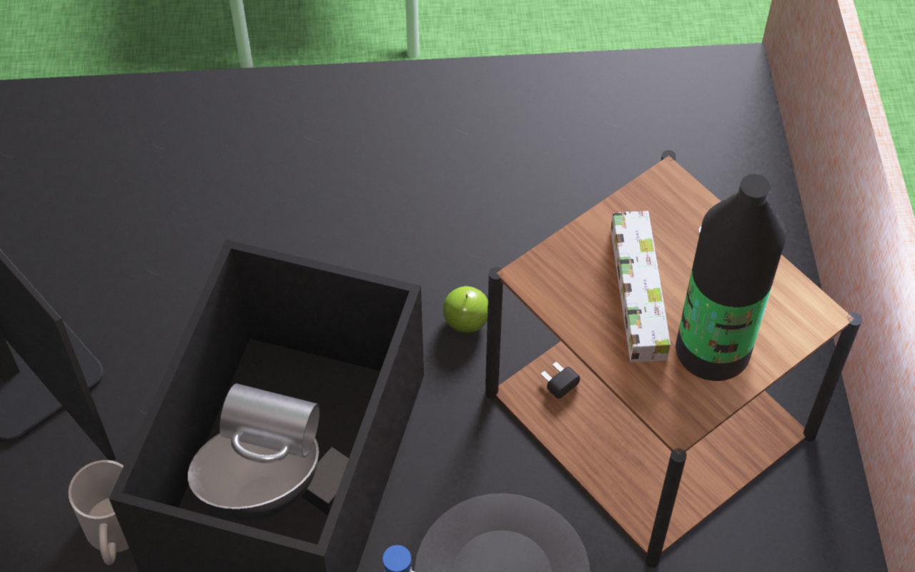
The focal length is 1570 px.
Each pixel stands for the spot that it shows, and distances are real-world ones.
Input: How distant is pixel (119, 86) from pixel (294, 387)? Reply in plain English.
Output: Approximately 0.62 m.
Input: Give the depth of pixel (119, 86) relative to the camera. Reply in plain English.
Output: The depth is 2.43 m.
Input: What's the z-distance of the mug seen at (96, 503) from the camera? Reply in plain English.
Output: I'd estimate 2.03 m.
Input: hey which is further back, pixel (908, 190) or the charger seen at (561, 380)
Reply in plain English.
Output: Looks like pixel (908, 190).
